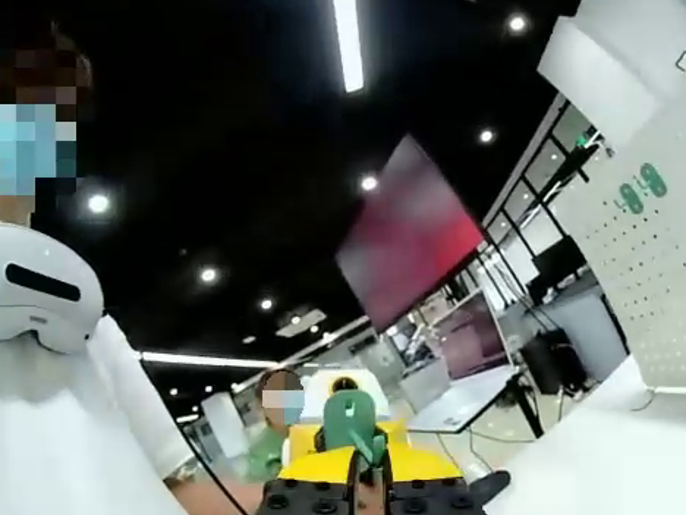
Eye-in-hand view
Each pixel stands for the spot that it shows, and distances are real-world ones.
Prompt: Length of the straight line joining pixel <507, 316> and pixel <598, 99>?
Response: Close to 379 cm.

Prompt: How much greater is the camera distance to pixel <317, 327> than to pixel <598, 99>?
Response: Pixel <317, 327> is farther by 418 cm.

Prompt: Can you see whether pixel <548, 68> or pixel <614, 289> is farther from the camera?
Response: I'd go with pixel <548, 68>.

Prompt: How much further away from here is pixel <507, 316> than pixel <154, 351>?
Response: Looks like 71 cm.

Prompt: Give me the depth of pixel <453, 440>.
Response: It's roughly 257 cm from the lens.

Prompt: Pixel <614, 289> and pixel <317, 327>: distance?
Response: The distance is about 571 cm.

